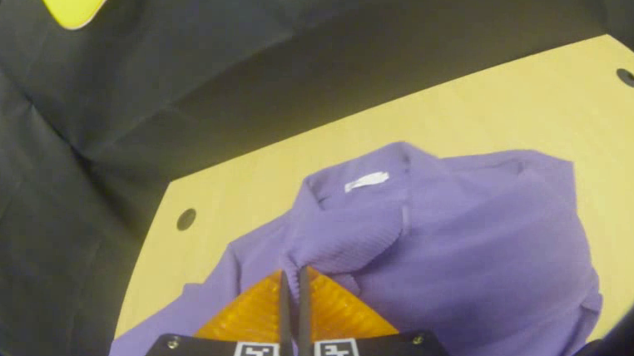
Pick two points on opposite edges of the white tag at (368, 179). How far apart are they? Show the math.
Physical size ~ 6.1 cm
Edge pixels: (344, 187), (389, 174)
Apparent size = sqrt((389 - 344)**2 + (187 - 174)**2) = 47 px
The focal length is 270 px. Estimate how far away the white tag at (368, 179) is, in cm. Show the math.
Distance = focal length * physical size / apparent size = 270 * 6.1 / 47 = 35.0 cm
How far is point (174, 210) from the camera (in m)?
0.555
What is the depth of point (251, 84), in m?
0.440
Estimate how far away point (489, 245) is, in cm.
17.5
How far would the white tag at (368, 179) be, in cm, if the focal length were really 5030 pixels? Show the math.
Distance = focal length * physical size / apparent size = 5030 * 6.1 / 47 = 652.8 cm
